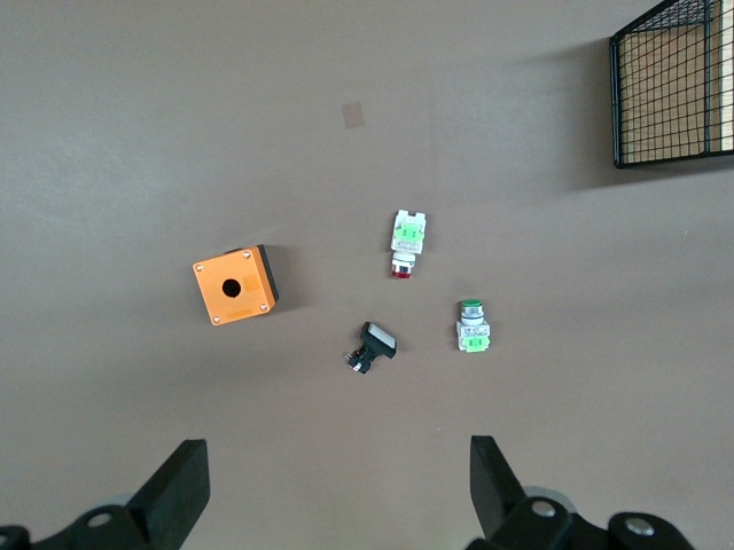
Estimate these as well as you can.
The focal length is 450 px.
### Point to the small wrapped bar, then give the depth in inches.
I don't see the small wrapped bar anywhere in the frame.

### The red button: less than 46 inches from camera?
Yes

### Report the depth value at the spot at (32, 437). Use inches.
24.1 inches

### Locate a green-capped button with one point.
(473, 325)

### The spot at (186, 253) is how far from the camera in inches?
22.4 inches

